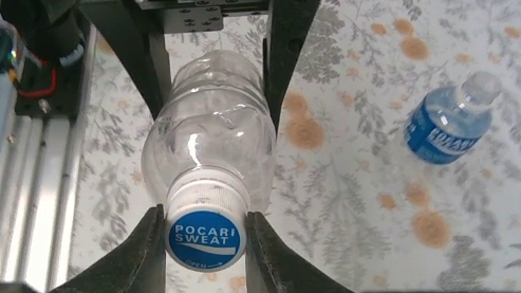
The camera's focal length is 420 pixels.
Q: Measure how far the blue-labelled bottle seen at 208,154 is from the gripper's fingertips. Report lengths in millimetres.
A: 32
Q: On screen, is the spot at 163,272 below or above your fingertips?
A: below
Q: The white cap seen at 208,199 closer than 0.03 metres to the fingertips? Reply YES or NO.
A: YES
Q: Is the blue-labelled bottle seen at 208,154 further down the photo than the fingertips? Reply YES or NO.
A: NO
